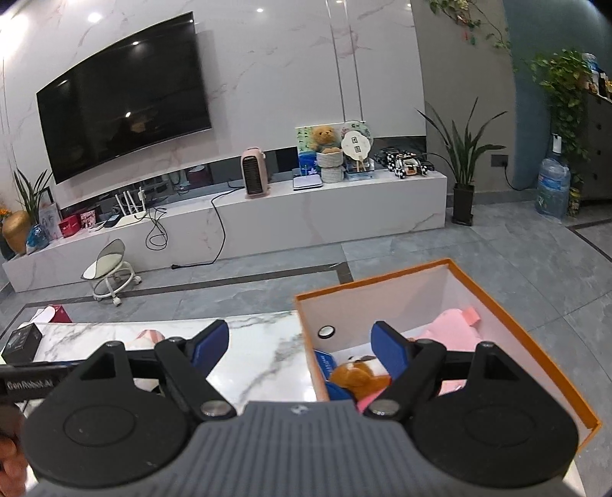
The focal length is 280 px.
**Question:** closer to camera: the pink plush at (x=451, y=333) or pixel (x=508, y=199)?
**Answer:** The pink plush at (x=451, y=333) sits closer.

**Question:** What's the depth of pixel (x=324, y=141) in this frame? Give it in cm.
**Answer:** Maybe 139.6 cm.

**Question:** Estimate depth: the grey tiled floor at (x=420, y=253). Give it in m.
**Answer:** 1.305 m.

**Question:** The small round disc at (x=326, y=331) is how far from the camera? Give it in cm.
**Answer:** About 36.4 cm.

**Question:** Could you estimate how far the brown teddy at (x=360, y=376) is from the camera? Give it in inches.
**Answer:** Close to 10.5 in.

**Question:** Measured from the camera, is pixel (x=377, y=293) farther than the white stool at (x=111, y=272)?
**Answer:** No

